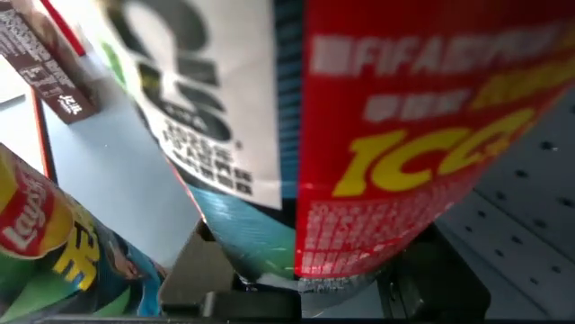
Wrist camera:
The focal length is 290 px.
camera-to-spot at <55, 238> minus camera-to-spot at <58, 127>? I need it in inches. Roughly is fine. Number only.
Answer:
-11
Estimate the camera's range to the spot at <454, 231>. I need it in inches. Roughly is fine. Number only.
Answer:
10
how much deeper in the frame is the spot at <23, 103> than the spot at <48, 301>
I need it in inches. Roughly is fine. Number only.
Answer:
14
